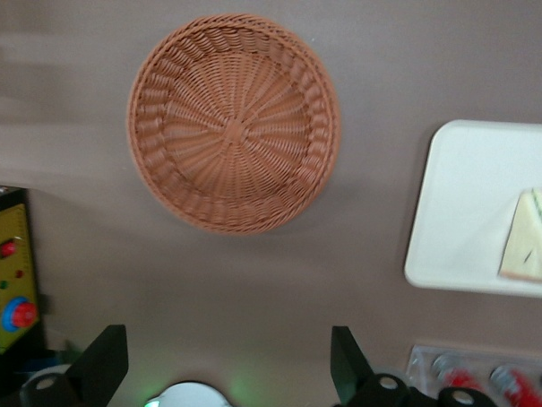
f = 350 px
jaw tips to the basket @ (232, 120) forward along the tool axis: 37.1 centimeters
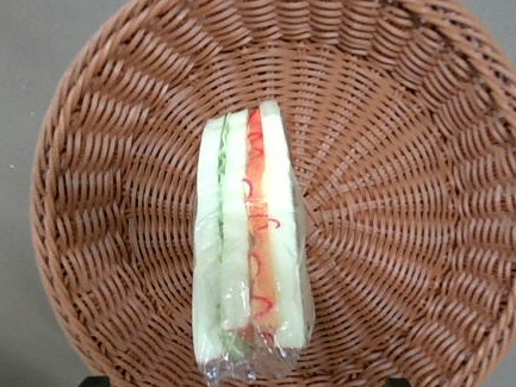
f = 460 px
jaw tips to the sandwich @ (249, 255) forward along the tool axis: 5.6 centimeters
